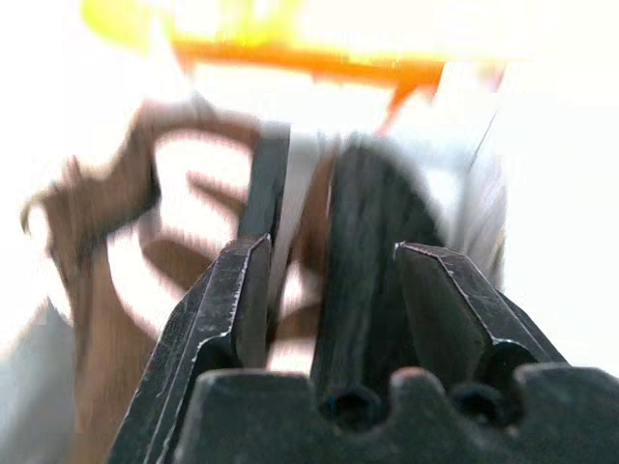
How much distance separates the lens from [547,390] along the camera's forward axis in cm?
5.8

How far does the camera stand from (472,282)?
7.3 centimetres

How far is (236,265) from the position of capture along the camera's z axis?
0.249 ft

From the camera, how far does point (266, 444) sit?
47mm

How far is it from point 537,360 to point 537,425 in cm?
1.1

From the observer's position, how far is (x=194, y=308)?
0.066m

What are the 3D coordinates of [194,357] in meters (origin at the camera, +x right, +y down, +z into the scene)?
(-0.017, 0.019, 0.057)

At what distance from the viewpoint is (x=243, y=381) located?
55mm

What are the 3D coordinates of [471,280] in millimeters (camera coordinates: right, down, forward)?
(32, 9, 73)

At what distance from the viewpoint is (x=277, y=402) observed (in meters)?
0.053

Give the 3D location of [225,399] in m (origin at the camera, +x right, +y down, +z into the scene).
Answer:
(-0.011, 0.024, 0.053)

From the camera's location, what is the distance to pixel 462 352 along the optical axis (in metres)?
0.067

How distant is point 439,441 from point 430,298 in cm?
3.4

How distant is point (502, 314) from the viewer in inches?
2.58

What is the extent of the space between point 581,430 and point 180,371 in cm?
5.7

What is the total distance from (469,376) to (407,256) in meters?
0.035

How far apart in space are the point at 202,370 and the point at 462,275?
5.1 centimetres
